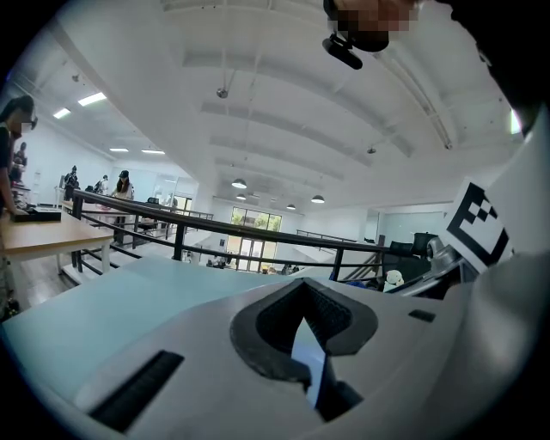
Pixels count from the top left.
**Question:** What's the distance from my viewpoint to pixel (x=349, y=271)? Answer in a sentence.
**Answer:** It's roughly 2.93m from the lens.

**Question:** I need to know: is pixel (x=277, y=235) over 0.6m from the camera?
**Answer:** yes

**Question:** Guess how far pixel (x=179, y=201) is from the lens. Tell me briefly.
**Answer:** Estimated at 4.86m.

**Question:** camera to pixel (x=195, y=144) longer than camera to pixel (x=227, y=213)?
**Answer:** no

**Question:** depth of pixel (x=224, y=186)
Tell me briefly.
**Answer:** 6.50m from the camera.

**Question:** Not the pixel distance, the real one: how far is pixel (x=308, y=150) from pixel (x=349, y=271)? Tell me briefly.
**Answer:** Close to 3.98m.

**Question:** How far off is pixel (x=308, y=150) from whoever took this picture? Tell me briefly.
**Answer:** Close to 4.09m.

